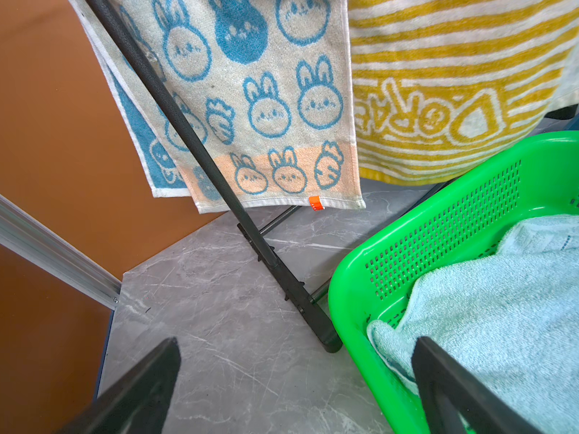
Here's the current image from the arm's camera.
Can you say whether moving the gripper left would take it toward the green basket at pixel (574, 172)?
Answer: No
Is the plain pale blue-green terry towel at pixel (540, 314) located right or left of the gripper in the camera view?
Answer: Right
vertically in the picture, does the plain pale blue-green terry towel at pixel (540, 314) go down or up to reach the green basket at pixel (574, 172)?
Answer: Up
